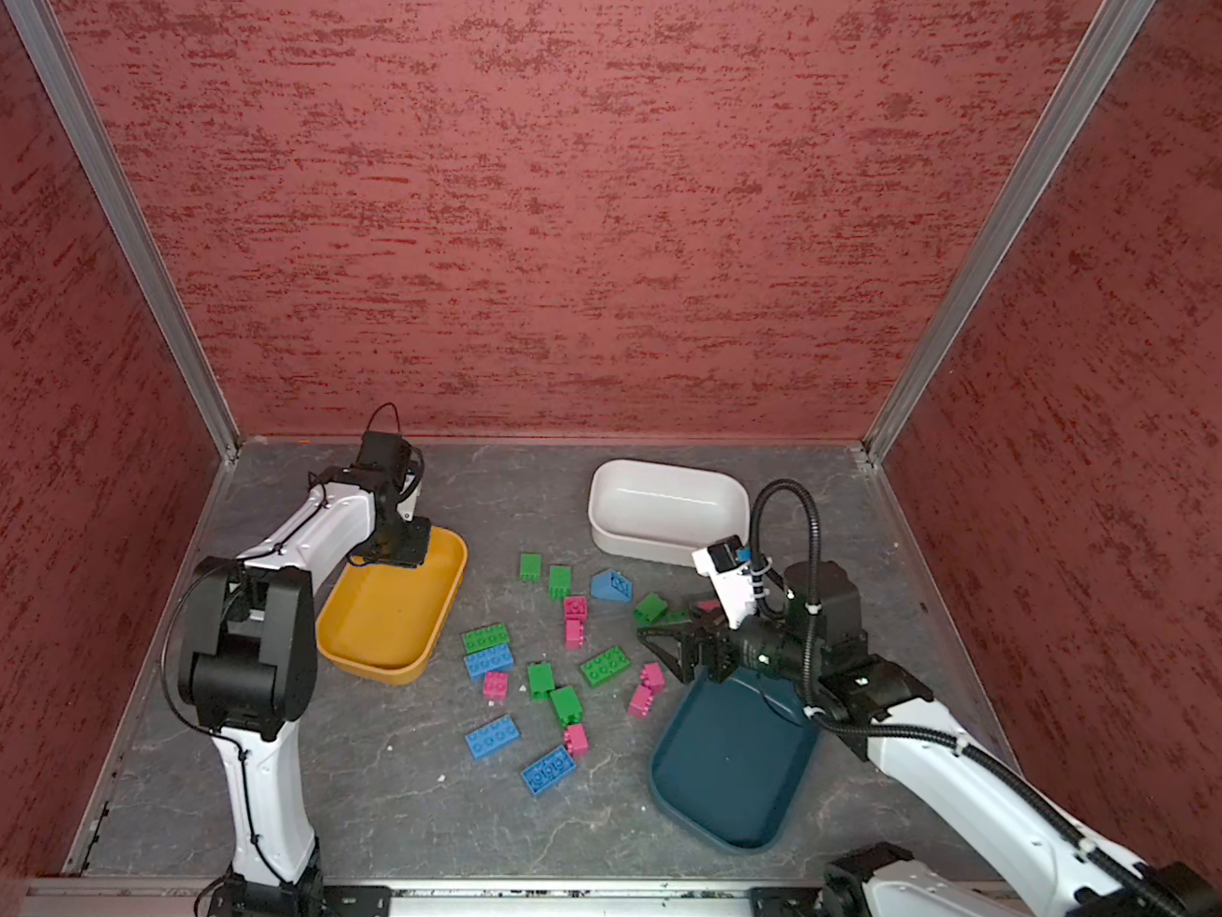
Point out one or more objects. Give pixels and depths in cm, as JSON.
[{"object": "pink brick", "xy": [575, 623], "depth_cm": 97.6}, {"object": "green brick", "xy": [568, 712], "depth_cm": 88.8}, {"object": "green long brick", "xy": [610, 661], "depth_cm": 94.6}, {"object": "green brick", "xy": [540, 677], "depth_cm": 91.8}]
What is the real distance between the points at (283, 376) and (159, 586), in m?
0.401
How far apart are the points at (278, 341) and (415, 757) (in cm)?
69.2
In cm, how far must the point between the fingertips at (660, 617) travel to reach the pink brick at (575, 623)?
19.2
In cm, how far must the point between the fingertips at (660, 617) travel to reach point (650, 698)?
15.6
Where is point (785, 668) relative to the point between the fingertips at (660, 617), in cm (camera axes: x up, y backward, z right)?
-3.0, 12.7, 10.1
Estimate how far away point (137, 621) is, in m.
0.998
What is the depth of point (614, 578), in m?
1.023
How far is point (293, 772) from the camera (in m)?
0.622
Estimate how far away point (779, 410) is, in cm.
123.2
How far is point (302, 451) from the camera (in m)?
1.244
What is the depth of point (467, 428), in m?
1.274
